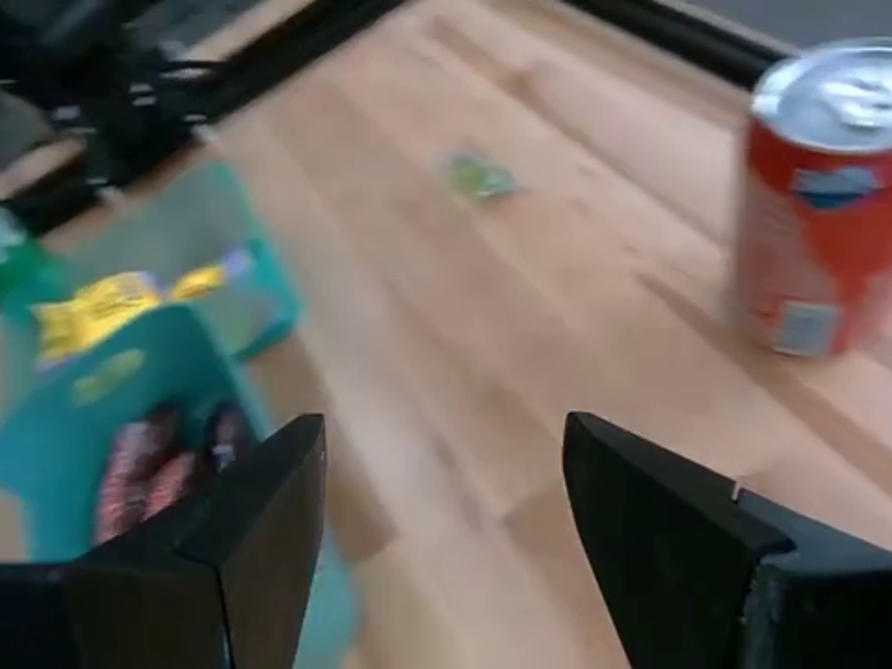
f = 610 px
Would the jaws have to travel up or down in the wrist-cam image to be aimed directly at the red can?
up
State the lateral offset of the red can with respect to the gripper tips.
right: 132 mm
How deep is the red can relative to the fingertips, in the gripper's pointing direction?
98 mm
